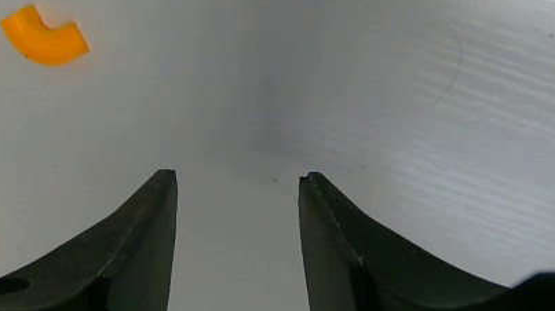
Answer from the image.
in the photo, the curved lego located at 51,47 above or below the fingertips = above
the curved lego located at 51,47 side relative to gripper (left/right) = left
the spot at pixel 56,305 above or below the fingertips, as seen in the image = below
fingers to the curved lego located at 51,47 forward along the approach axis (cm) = 10.5
